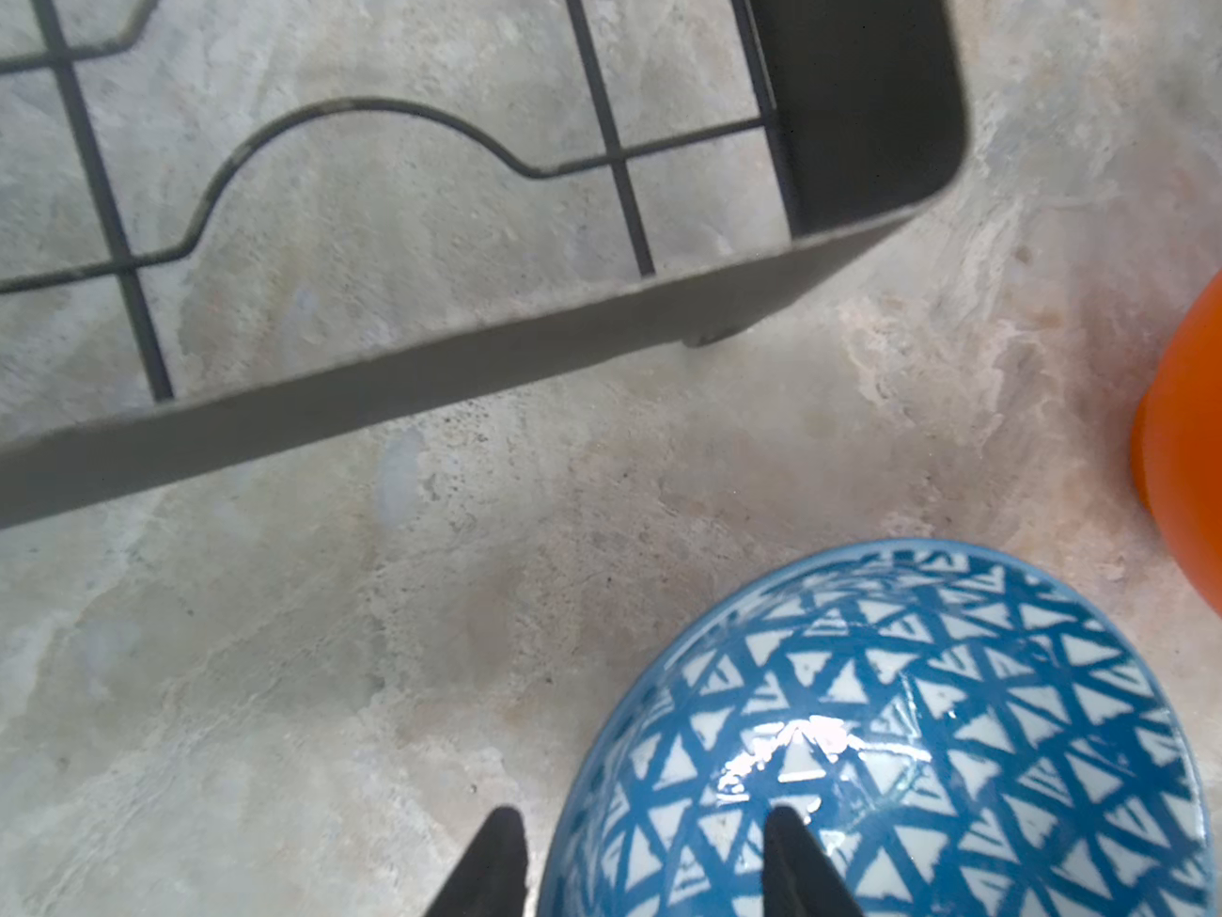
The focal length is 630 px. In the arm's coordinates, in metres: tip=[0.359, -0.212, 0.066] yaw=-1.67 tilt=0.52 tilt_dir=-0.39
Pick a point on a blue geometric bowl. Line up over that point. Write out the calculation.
Blue geometric bowl: pixel (881, 781)
Where the gripper would land: (613, 760)
Gap right in the image ≈ 0.066 m
Gap up in the image ≈ -0.014 m
Image right, in the arm's axes = (cos(yaw), sin(yaw)) = (cos(-1.67), sin(-1.67)) = (-0.099, -0.995)
Image up, in the arm's axes = (-sin(yaw), cos(yaw)) = (0.995, -0.099)
Move = gap right × image right + gap up × image up = 0.066 × (-0.099, -0.995) + (-0.014) × (0.995, -0.099) = (-0.020, -0.064) m
Target = tip + move = (0.359, -0.212) + (-0.020, -0.064) = (0.339, -0.276) m
Length of the move = √((-0.020)² + (-0.064)²) = 0.067 m
Lined up to begin with (within 0.02 m)? 0.067 ≥ 0.02, so no
